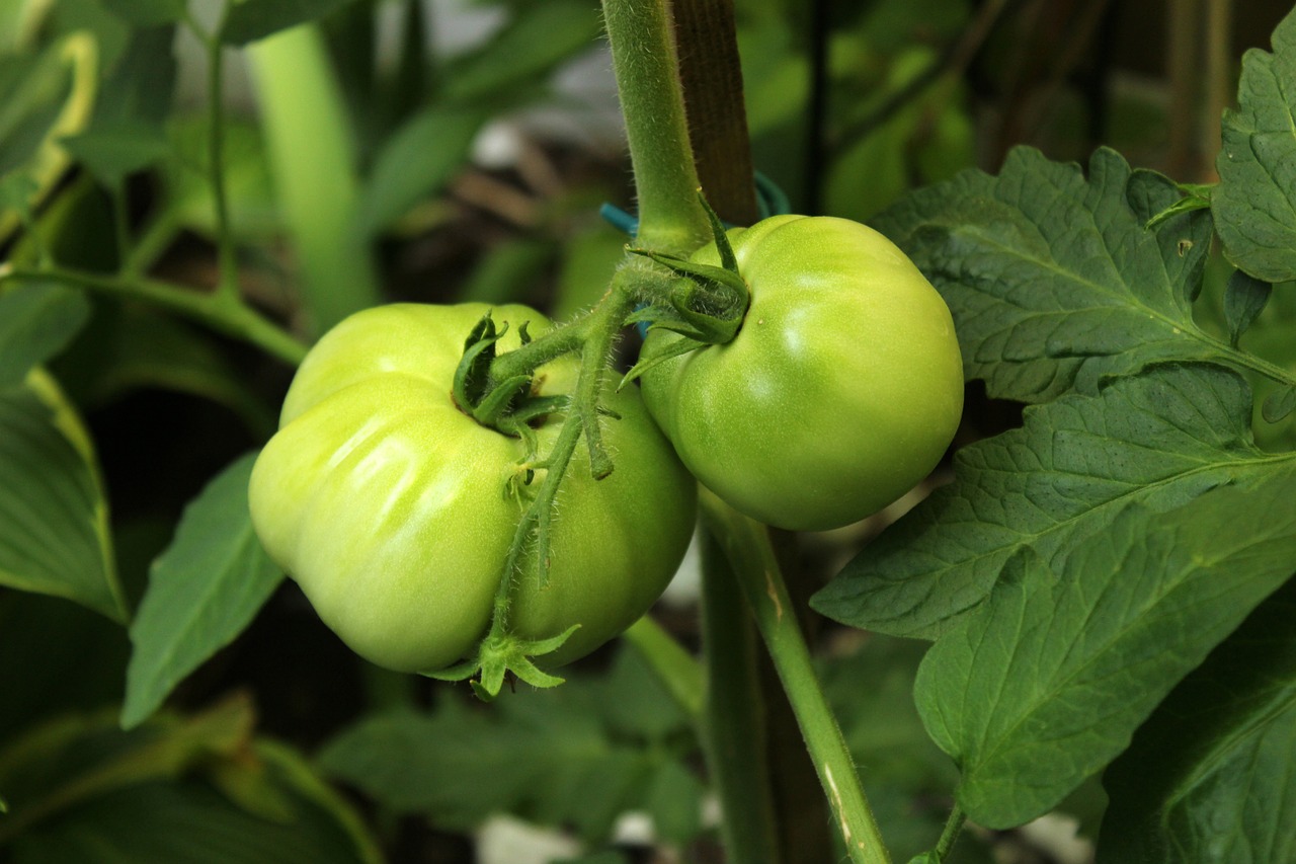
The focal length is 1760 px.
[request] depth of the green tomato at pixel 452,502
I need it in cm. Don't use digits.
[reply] thirty centimetres
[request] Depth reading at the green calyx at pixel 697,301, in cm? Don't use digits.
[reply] thirty centimetres
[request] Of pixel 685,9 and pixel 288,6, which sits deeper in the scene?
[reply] pixel 288,6
